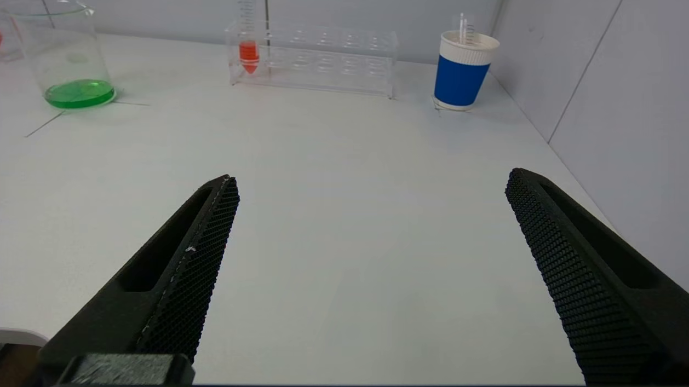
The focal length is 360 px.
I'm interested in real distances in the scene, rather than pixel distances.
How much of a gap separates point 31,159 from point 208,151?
164 mm

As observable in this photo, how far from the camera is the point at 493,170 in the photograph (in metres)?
0.395

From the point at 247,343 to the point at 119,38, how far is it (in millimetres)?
669

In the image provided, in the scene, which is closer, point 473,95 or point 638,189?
point 638,189

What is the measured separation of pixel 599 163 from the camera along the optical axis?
36.1cm

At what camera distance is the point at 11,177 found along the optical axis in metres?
0.321

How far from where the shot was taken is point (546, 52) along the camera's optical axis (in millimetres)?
477

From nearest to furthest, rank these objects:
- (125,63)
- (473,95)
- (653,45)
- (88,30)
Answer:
(653,45), (88,30), (473,95), (125,63)

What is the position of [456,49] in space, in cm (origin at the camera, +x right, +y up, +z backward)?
(14.2, 18.3, -45.4)

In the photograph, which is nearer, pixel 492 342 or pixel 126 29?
pixel 492 342

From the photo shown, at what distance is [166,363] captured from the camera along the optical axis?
0.197 feet

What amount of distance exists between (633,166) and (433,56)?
17.09 inches

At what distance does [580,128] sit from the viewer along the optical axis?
0.394 meters

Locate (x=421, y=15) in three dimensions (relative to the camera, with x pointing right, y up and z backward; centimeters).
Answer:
(13.6, 31.5, -63.0)

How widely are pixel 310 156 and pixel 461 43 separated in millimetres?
277

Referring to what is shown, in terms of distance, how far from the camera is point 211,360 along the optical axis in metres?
0.208

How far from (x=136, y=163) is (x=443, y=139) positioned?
34.2cm

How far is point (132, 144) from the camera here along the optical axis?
0.378 meters

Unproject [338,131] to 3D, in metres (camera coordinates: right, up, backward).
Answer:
(-0.007, 0.075, -0.435)

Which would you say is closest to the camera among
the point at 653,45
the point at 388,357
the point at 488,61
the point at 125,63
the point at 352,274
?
the point at 388,357

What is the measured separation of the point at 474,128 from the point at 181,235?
44.1 cm

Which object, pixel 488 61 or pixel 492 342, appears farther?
pixel 488 61

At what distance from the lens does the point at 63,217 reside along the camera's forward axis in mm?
288
